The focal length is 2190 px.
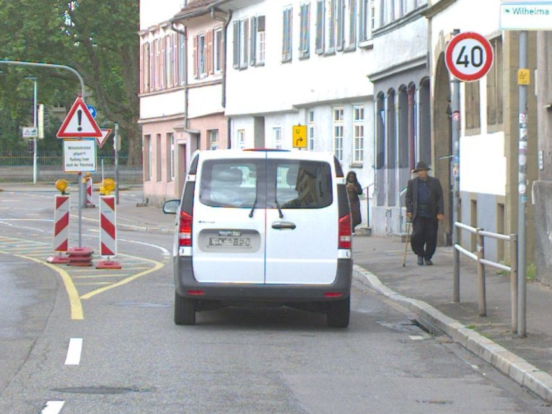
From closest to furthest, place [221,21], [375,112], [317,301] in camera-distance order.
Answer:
[317,301] < [375,112] < [221,21]

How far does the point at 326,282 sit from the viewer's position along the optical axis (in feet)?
72.2

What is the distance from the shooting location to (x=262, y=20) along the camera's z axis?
70722 millimetres

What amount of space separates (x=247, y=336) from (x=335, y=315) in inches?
39.9

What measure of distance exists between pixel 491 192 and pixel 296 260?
15.0m

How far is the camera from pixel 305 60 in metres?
65.4

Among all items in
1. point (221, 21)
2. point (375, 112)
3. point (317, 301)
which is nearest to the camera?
point (317, 301)

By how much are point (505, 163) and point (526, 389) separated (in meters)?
17.6

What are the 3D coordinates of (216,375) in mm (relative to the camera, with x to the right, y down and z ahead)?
(-482, 1348, 17568)

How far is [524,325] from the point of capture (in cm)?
2290

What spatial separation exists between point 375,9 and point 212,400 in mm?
43387

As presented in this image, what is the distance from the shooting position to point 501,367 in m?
19.2

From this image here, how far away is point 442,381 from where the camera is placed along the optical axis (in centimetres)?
1801

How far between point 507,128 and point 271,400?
19497 millimetres

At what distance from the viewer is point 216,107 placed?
76.6m

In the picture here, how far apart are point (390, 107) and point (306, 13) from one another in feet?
27.2

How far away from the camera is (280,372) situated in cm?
1820

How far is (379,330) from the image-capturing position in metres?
23.7

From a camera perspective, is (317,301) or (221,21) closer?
(317,301)

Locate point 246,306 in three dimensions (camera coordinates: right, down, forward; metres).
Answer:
(-0.29, 1.00, 22.05)

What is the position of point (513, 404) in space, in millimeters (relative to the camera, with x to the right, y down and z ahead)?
(1751, 1441, 16113)
